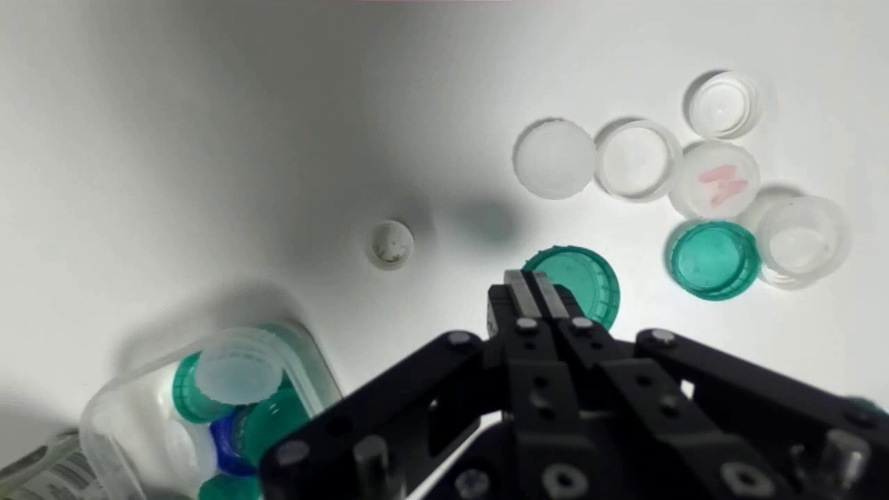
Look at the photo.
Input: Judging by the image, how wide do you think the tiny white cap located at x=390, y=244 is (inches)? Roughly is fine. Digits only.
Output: 1
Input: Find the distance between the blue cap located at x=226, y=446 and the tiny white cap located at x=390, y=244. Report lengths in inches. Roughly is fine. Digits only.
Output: 6
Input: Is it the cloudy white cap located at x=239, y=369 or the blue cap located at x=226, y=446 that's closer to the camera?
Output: cloudy white cap
